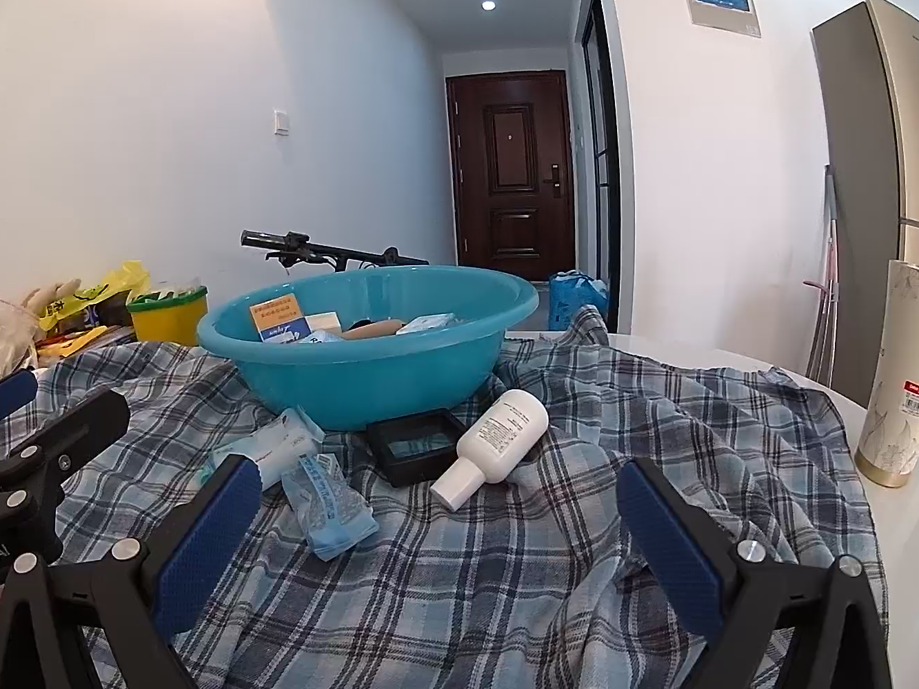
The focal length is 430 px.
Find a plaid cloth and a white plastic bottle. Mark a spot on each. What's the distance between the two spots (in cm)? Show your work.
Plaid cloth: pixel (504, 633), depth ≈ 15.4 cm
White plastic bottle: pixel (515, 422), depth ≈ 26.1 cm
Offset across the image ≈ 8.2 cm
Depth offset = 26.1 - 15.4 = 10.7 cm
Total distance = √(offset across the image² + depth offset²) = √(8.2² + 10.7²) = 13.5 cm
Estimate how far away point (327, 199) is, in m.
1.762
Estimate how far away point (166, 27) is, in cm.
74.5
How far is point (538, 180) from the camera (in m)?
3.894
